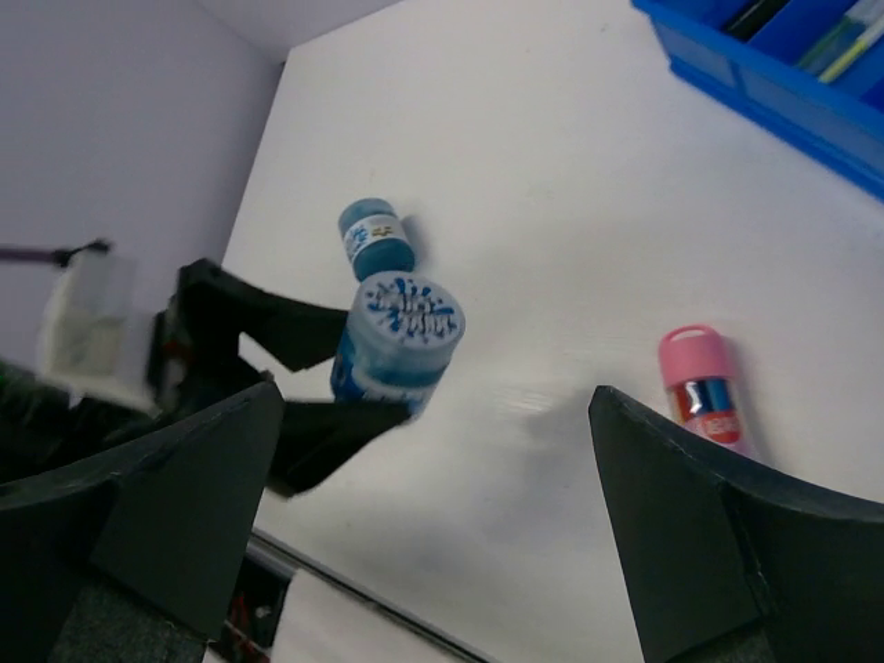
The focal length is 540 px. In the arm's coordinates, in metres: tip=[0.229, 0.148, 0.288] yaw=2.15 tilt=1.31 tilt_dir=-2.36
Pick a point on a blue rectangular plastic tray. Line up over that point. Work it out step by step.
Blue rectangular plastic tray: at (833, 120)
Spot straight below the gripper: (703, 477)
Error right in the image ≈ 0.116 m
Error up in the image ≈ 0.182 m
Image right, in the arm's axes = (cos(yaw), sin(yaw)) = (cos(2.15), sin(2.15)) = (-0.547, 0.837)
Image up, in the arm's axes = (-sin(yaw), cos(yaw)) = (-0.837, -0.547)
Move = error right · image right + error up · image up = 0.116 · (-0.547, 0.837) + 0.182 · (-0.837, -0.547) = (-0.216, -0.002) m
New position = tip + move = (0.229, 0.148) + (-0.216, -0.002) = (0.013, 0.146) m
Distance to move = √((-0.216)² + (-0.002)²) = 0.216 m
Lined up before the move (within 0.02 m)? 0.216 ≥ 0.02, so no
